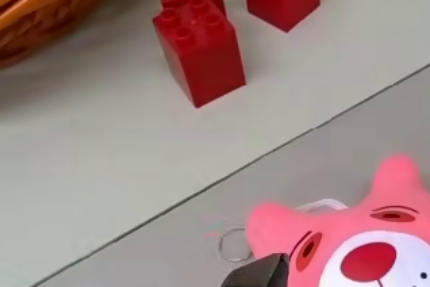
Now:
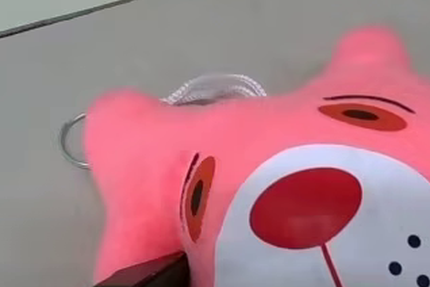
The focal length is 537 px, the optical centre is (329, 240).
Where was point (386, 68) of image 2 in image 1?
[412, 180]
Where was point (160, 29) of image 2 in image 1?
[278, 174]
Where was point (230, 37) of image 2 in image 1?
[320, 170]
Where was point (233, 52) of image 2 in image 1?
[323, 179]
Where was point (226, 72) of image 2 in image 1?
[321, 192]
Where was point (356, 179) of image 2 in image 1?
[392, 246]
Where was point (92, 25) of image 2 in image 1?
[240, 179]
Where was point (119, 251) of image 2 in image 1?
out of view
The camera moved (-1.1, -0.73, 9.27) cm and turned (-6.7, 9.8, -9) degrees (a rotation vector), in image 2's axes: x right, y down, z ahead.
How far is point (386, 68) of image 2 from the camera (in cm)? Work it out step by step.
Match in image 1: (412, 180)
Lens distortion: small
Without the rotation = (412, 180) rotated by (6.7, -9.8, 9) degrees = (334, 123)
Parallax in y = 123 - 68 = 55 px
Pixels from centre = 123 - 240 = -117 px
Depth = (focal length · move down - pixels from centre · move ahead) / parallax = (537 · (-0.73) - (-117) · 9.27) / 55 = (-392.01 - (-1084.59)) / 55 = 692.58 / 55 = 12.6 cm
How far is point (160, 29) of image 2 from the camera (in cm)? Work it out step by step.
Match in image 1: (278, 174)
Lens distortion: small
Without the rotation = (278, 174) rotated by (6.7, -9.8, 9) degrees = (198, 91)
Parallax in y = 91 - 29 = 62 px
Pixels from centre = 91 - 240 = -149 px
Depth = (focal length · move down - pixels from centre · move ahead) / parallax = (537 · (-0.73) - (-149) · 9.27) / 62 = (-392.01 - (-1381.23)) / 62 = 989.22 / 62 = 16.0 cm
